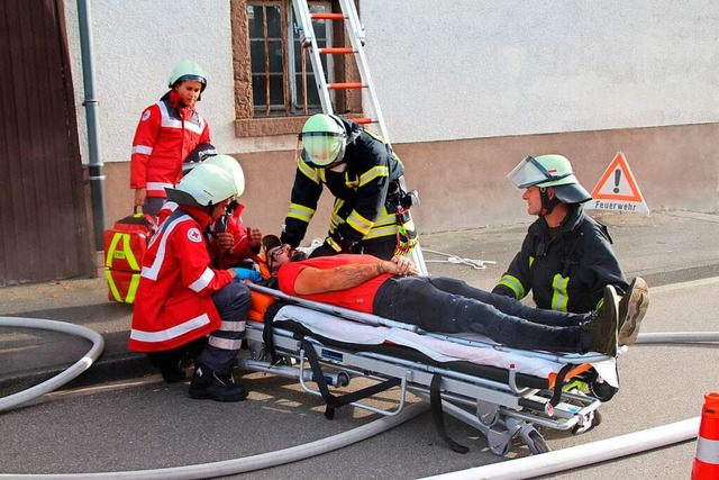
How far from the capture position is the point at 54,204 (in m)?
7.16

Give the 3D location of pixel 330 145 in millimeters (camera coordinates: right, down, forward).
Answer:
(-165, -543, 4781)

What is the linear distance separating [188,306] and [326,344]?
2.74 feet

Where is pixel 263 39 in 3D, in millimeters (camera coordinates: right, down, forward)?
(-964, -2006, 8344)

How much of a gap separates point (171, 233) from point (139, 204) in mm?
1701

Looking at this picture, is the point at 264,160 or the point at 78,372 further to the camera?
the point at 264,160

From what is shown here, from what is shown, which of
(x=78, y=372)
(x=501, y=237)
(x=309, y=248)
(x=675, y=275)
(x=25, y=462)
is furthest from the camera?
(x=501, y=237)

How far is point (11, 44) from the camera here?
6.80m

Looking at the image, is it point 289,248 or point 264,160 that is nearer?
point 289,248

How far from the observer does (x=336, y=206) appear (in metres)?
5.33

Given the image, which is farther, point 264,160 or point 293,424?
point 264,160

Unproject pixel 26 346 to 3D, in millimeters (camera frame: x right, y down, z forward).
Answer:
(-2187, 701, 5461)

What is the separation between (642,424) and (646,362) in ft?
3.68

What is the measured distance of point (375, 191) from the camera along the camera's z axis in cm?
498

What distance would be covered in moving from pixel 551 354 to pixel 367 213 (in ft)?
5.13

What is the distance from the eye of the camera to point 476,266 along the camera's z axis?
7941mm

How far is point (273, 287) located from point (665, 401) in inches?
91.8

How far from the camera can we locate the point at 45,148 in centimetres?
704

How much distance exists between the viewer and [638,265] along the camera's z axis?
26.2 ft

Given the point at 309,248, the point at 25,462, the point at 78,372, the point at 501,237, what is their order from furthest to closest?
the point at 501,237
the point at 309,248
the point at 78,372
the point at 25,462

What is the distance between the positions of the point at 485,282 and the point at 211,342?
3314 mm

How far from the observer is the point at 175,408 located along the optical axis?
4.65 m

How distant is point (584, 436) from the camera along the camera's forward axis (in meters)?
4.21
